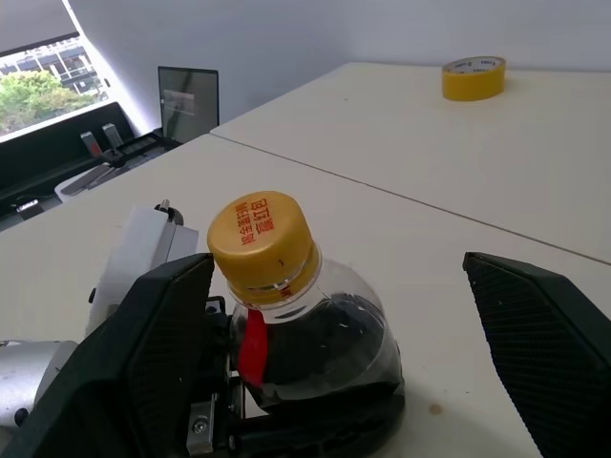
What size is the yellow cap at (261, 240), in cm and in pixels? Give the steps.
Physical size ~ 3.3 cm
Edge pixels: (238, 198), (291, 295)
Size in the image = sqrt((291 - 238)**2 + (295 - 198)**2) = 111 px
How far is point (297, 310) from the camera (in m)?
0.12
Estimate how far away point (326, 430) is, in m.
0.15
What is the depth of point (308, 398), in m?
0.14
